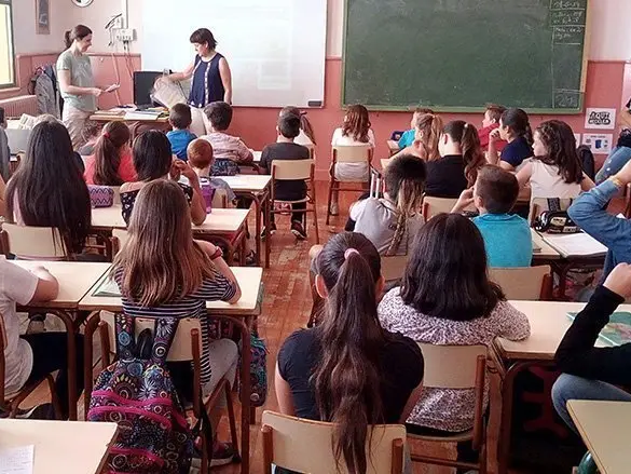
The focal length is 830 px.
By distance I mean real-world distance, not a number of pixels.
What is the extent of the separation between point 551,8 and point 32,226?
6304mm

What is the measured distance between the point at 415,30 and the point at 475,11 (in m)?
0.61

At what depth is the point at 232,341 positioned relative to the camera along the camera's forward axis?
2.97m

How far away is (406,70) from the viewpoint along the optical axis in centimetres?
868

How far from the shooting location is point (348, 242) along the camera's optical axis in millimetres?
2343

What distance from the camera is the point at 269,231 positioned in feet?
18.6

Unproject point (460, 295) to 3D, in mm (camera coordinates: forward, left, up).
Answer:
(2490, -427, -173)

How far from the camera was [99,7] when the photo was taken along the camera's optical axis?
29.2 feet

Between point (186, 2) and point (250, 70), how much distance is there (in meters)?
0.98

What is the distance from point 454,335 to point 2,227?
7.27 feet

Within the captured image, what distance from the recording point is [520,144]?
548cm

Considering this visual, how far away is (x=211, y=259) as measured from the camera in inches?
110

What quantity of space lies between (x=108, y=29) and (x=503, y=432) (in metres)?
7.45

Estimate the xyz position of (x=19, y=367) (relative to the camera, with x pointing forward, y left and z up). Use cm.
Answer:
(275, 100, -44)

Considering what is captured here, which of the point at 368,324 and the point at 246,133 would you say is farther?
the point at 246,133

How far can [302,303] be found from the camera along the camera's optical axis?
4973 mm

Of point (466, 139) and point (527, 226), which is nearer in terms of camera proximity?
point (527, 226)

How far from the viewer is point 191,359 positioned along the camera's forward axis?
2543 mm

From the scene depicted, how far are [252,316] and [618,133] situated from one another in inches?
270

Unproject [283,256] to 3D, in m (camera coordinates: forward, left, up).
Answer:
(6.02, 0.24, -0.14)

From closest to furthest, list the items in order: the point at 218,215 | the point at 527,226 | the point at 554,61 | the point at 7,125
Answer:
the point at 527,226 → the point at 218,215 → the point at 7,125 → the point at 554,61

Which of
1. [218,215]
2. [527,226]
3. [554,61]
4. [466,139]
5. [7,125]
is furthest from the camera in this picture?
[554,61]

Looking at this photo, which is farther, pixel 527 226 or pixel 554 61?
pixel 554 61
